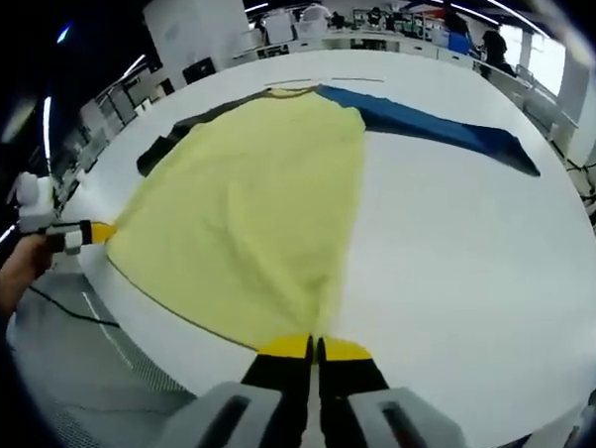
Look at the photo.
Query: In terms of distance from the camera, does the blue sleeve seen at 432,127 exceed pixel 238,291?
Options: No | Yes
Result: Yes
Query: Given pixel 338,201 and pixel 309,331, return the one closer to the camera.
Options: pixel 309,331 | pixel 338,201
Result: pixel 309,331
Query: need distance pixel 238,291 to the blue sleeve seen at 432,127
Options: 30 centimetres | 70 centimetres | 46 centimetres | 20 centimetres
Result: 30 centimetres
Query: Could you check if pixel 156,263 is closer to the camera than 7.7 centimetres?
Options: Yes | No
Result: No
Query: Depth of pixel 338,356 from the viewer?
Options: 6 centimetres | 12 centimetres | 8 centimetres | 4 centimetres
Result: 8 centimetres
